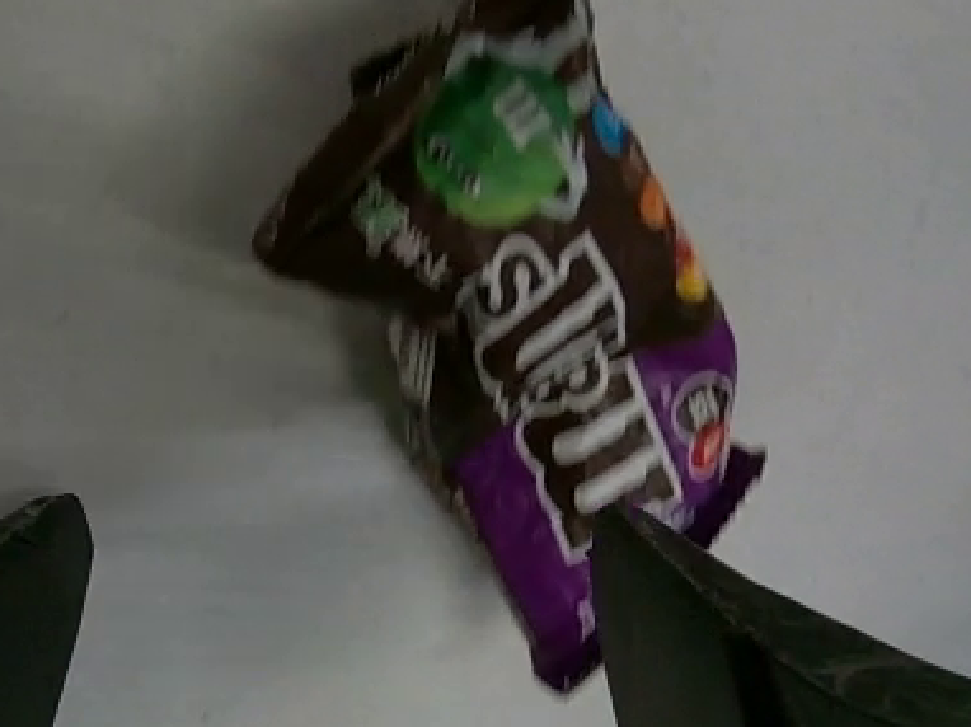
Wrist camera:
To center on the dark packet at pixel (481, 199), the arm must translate right.
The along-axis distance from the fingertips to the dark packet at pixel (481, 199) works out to 1.9 cm.
